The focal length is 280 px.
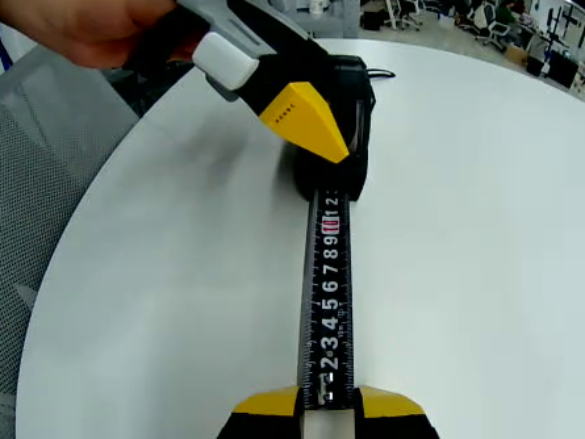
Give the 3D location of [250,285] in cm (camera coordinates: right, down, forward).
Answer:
(-2.5, 3.8, 15.8)

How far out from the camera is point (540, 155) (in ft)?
0.717

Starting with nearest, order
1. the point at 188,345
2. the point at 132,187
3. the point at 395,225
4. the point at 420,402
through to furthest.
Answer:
1. the point at 420,402
2. the point at 188,345
3. the point at 395,225
4. the point at 132,187

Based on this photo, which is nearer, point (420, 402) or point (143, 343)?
point (420, 402)

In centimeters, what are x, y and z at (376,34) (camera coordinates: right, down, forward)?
(100.6, -249.2, 298.8)

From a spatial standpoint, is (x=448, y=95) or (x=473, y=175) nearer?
(x=473, y=175)

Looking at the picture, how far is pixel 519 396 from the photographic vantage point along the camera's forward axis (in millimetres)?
92

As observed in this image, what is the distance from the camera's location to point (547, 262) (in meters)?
0.141

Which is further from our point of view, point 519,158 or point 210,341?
point 519,158

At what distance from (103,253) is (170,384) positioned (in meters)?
0.126

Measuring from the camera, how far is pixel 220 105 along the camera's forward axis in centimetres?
31.0

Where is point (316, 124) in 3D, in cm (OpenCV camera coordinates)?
(1.1, -4.7, 13.2)

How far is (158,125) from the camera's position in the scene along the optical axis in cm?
30.6

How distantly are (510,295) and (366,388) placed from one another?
0.117 metres

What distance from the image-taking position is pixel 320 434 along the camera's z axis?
4.04 inches

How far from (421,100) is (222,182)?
241 mm

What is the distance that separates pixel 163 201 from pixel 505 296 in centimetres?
26.0

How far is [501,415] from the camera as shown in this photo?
89 mm

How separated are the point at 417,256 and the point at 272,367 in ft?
0.350

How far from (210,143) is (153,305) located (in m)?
0.161

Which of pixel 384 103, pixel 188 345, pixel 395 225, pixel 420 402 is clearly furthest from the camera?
pixel 384 103

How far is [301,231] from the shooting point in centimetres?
17.9

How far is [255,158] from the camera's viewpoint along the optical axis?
23.2cm
